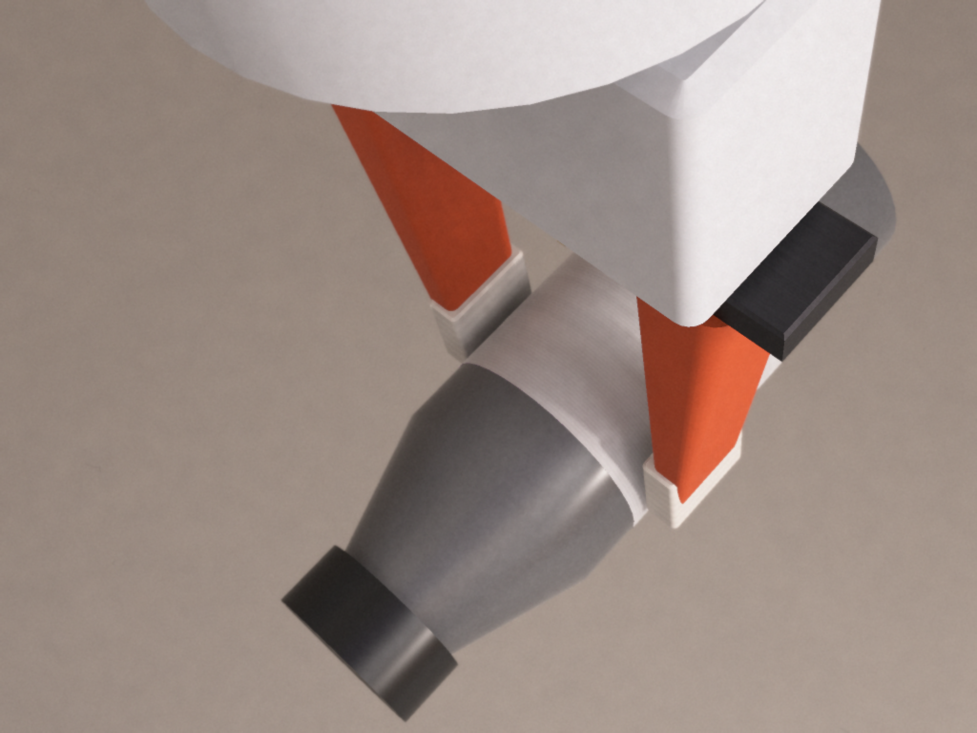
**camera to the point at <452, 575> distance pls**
about 21.5 cm

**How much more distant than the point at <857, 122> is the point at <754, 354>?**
about 3.5 cm

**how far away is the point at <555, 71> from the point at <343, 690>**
about 54.4 cm

